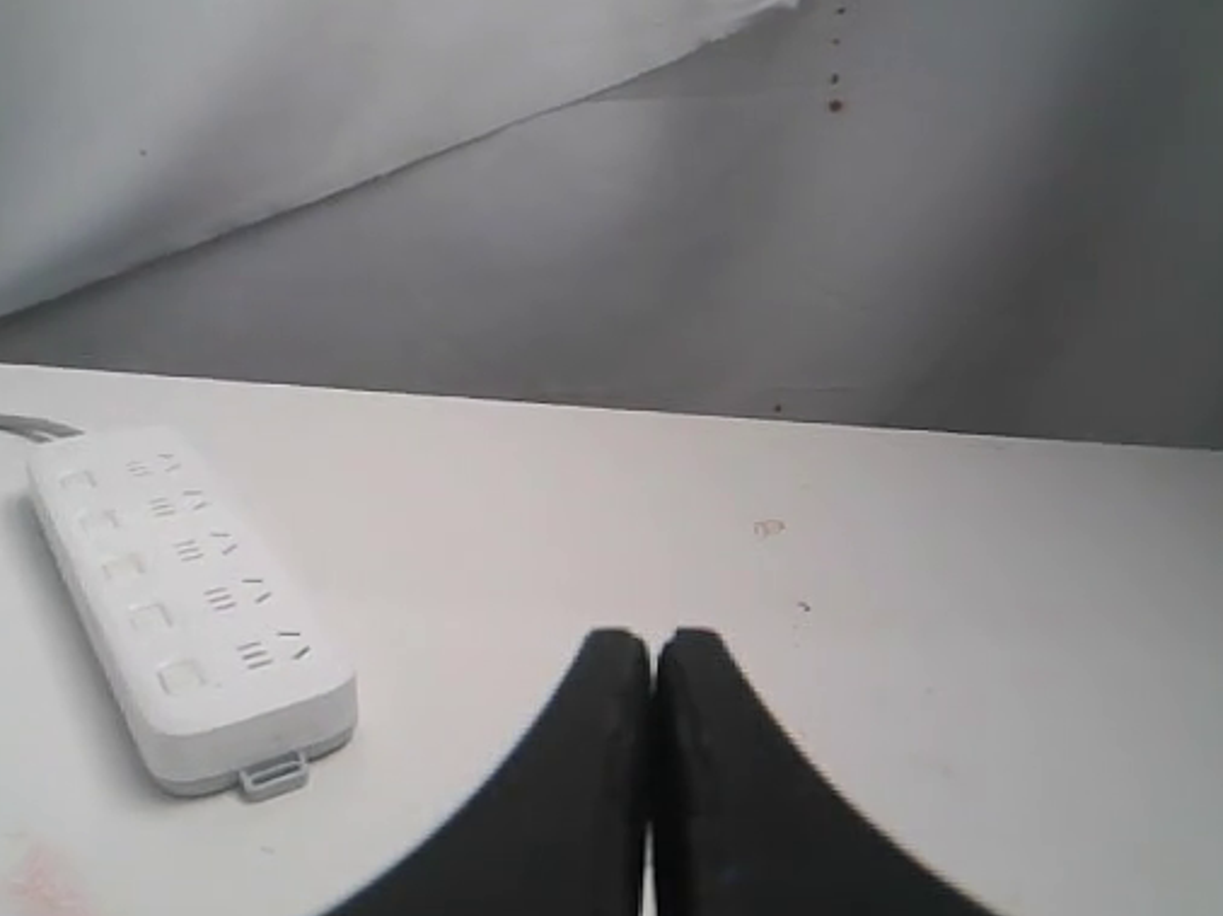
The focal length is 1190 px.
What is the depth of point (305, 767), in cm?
40.9
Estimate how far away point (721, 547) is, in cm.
57.8
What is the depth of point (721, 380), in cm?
101.7
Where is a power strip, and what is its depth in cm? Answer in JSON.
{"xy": [233, 687], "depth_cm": 40.9}
